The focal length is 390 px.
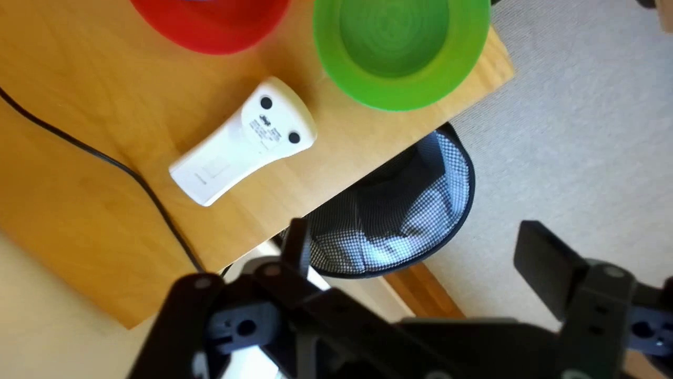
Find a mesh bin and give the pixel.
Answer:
(388, 216)

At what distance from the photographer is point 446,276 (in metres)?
1.415

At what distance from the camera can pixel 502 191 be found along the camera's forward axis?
120.2cm

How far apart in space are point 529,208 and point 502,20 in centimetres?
57.4

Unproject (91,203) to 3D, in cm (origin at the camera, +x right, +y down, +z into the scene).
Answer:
(-24.0, 1.3, 37.5)

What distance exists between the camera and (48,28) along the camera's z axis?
31.1cm

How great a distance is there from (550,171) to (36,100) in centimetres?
122.2

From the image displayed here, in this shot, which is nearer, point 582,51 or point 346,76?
point 346,76

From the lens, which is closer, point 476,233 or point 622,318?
point 622,318

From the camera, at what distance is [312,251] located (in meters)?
0.838

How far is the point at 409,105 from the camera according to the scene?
28.5 cm

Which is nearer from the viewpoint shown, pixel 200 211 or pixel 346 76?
pixel 346 76

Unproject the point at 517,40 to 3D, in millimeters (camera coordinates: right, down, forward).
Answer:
(468, -395, 1011)

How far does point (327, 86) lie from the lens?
32.4 cm

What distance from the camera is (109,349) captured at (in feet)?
1.389

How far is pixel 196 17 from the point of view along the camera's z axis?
0.983 ft

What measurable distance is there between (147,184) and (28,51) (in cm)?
14.0

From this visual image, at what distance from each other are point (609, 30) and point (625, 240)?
2.251 ft
